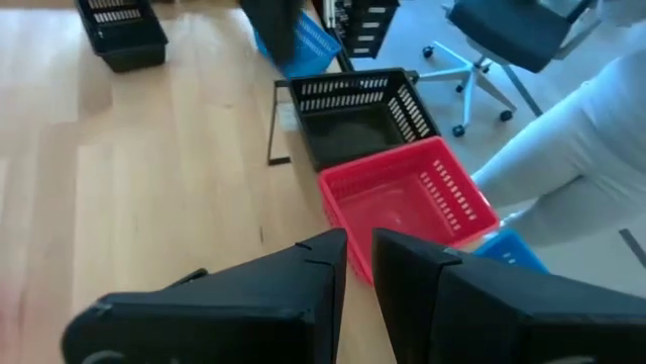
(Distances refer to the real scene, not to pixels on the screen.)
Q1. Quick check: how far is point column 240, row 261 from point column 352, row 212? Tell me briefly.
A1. About 19 centimetres apart.

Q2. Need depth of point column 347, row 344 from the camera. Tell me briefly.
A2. It's 43 centimetres away.

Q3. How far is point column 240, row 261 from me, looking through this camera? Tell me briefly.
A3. I'd say 45 centimetres.

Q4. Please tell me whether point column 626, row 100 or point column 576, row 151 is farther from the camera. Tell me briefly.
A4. Point column 576, row 151 sits farther back.

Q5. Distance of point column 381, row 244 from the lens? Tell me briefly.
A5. Approximately 9 centimetres.

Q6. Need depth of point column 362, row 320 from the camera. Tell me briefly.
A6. 45 centimetres from the camera.

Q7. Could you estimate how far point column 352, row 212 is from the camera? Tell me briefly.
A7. I'd estimate 37 centimetres.

